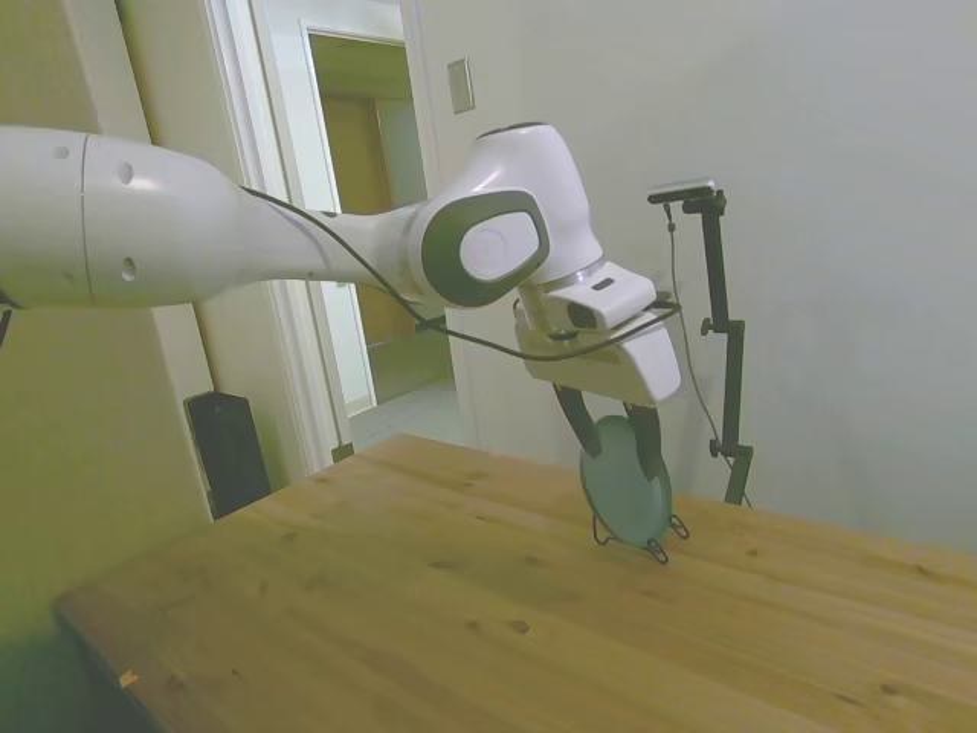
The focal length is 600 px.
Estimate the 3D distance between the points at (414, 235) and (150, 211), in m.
0.19
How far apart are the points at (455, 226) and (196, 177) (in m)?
0.18
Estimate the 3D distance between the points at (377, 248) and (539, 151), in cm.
17.0
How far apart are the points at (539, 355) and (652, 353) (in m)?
0.16
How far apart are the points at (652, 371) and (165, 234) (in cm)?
36.9
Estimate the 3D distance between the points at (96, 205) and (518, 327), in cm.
39.7
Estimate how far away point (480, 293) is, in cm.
47.4
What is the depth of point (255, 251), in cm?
45.5
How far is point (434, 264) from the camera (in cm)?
46.1
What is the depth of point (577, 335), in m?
0.55
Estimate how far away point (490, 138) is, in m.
0.49
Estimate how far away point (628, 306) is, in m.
0.49
